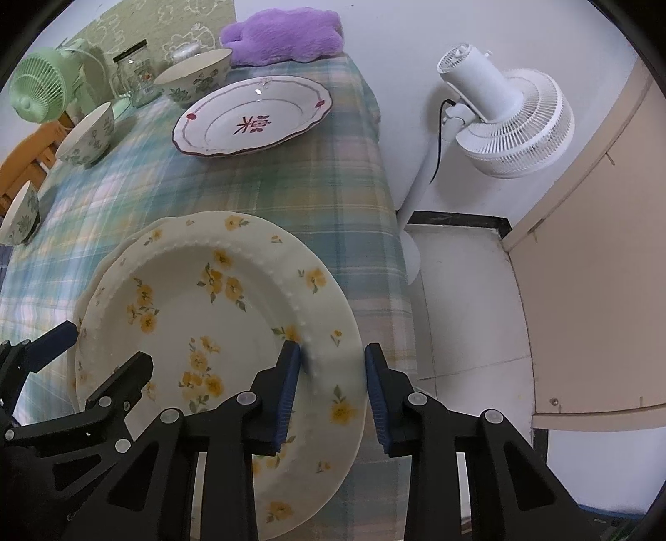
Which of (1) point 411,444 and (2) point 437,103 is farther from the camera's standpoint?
(2) point 437,103

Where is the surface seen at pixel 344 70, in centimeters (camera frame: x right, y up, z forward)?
(2.2, 34.9, 30.7)

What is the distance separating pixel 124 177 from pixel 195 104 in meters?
0.129

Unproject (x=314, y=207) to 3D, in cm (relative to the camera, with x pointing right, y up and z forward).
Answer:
(-1.3, 6.3, 20.0)

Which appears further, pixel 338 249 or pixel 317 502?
pixel 338 249

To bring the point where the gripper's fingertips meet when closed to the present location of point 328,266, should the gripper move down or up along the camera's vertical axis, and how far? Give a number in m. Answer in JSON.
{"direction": "up", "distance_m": 0.049}

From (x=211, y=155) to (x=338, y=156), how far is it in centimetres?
11.7

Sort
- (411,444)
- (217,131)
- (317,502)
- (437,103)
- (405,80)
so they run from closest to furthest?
(411,444) < (317,502) < (217,131) < (405,80) < (437,103)

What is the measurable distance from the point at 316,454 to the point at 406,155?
781 mm

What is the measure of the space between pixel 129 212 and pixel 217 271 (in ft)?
0.597

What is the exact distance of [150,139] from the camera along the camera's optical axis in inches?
9.80

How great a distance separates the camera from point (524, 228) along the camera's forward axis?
0.859m

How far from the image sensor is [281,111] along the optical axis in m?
0.245

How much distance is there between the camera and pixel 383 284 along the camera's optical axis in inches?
6.97

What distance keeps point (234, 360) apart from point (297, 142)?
212mm

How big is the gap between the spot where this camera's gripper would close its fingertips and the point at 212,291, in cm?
7.5

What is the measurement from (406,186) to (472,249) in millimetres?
461

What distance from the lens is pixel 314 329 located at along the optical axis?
4.36 inches

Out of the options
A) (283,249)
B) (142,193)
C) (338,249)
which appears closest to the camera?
(283,249)

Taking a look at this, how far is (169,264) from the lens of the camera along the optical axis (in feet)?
0.412

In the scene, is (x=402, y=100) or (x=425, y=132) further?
(x=425, y=132)

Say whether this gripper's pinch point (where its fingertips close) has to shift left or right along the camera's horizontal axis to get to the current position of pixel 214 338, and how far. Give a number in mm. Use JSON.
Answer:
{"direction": "left", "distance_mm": 66}

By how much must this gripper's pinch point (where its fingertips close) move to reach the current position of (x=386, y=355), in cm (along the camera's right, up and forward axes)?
(3.5, -0.9, 3.1)

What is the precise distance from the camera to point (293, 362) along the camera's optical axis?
0.096m

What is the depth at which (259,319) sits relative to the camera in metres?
0.131

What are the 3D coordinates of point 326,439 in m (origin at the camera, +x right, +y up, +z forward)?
(-0.002, -0.064, 0.093)

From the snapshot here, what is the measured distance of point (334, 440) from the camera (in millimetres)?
92
